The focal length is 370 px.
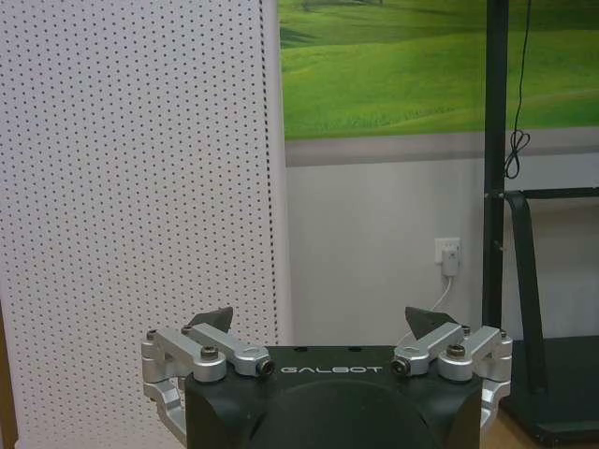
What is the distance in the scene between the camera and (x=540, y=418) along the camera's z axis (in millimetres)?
821

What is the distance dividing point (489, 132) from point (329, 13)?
603mm

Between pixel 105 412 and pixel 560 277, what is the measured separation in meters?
1.370

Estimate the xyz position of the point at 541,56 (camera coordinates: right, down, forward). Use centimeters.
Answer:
(75.8, -54.3, 114.5)

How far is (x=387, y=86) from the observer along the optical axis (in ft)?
3.792

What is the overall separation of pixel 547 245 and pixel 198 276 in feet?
3.744

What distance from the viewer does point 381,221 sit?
3.963 feet

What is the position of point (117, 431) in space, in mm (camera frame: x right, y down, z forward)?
(-363, 403, 720)

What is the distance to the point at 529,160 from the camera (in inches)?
46.71

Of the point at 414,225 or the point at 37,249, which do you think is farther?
the point at 414,225

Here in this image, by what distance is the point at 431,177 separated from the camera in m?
1.190

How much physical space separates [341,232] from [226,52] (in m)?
0.702

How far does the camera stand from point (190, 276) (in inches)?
27.03

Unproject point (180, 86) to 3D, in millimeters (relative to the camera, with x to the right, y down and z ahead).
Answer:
(-215, -254, 651)

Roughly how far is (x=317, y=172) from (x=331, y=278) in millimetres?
353

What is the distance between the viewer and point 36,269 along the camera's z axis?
684 mm

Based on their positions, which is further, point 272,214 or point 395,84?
point 395,84

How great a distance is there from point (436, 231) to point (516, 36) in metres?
0.656

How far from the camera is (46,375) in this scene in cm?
70.8

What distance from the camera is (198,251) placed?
0.682 m

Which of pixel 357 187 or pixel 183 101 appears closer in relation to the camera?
pixel 183 101
